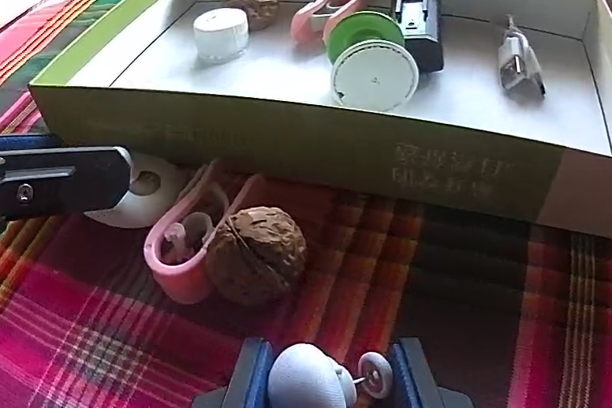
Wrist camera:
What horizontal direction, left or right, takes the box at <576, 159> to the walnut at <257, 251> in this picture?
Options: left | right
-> left
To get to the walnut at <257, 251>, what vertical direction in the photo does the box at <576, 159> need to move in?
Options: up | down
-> down
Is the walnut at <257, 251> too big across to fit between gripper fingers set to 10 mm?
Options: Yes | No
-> Yes
